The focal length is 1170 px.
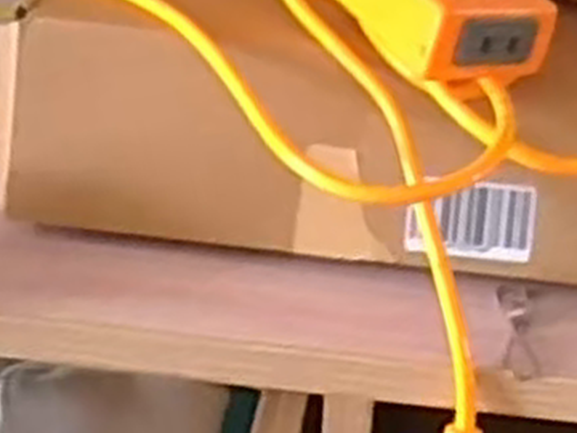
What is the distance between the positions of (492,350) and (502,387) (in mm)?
17

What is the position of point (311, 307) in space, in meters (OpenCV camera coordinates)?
(0.010, 0.036, 0.469)

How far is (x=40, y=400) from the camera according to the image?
513 millimetres

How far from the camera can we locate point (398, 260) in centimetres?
46.8

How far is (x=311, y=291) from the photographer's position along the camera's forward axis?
0.471m

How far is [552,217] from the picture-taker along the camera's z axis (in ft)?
1.514

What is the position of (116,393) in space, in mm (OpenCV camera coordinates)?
(-75, 77, 523)

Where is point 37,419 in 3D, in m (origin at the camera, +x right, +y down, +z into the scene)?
(-0.105, 0.085, 0.506)

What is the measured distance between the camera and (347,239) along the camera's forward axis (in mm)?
471

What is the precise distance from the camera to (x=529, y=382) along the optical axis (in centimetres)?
42.4

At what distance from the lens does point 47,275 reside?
470 mm

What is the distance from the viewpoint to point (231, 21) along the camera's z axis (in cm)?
48.4

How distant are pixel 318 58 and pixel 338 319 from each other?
4.12 inches

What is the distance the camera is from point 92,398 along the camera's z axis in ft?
1.701
